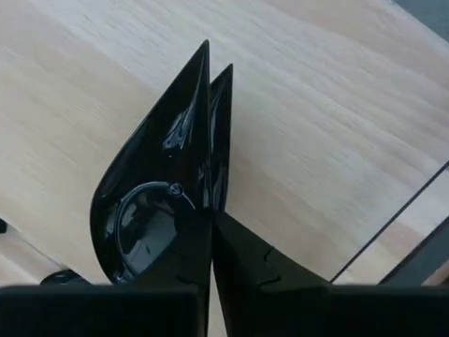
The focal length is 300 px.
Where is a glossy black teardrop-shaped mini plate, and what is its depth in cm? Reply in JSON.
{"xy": [155, 187], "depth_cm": 11.1}
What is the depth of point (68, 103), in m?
0.151
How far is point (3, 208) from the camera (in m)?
0.168
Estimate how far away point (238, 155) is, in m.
0.146
